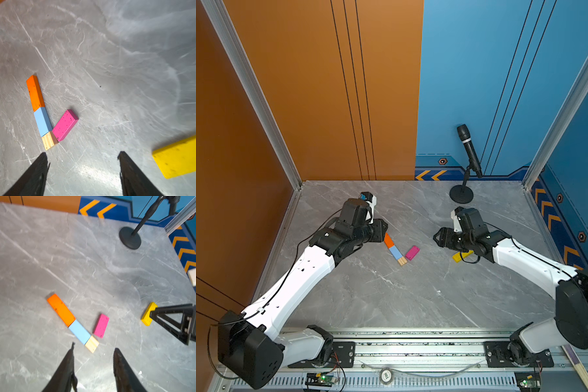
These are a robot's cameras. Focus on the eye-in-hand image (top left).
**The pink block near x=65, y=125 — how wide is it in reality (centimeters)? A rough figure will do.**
3 centimeters.

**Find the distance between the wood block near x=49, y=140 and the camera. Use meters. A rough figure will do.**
0.24 meters.

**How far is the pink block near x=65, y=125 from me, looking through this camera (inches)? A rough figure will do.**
9 inches.

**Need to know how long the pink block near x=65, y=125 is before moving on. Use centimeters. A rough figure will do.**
6 centimeters.

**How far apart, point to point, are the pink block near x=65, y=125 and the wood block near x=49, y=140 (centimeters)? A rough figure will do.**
6 centimeters.

